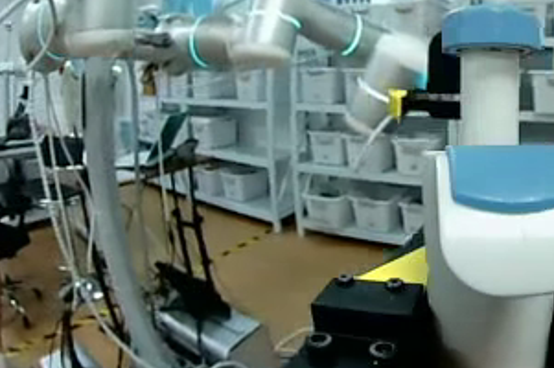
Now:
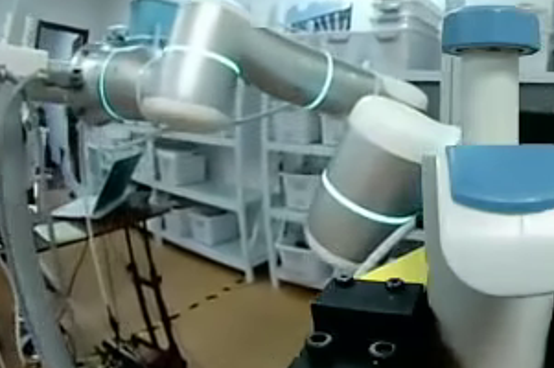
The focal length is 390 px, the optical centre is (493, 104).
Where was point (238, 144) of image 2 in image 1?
[269, 106]
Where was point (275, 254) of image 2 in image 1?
[301, 205]
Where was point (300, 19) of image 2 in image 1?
out of view
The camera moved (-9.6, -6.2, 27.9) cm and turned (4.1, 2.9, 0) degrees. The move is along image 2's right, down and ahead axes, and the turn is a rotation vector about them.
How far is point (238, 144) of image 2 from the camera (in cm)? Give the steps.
Same point in image 1: (269, 106)
Lens distortion: too large to triangulate
Estimated depth ~ 202.8 cm
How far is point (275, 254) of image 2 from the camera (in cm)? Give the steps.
Same point in image 1: (301, 205)
Lens distortion: too large to triangulate
Estimated depth ~ 205.9 cm
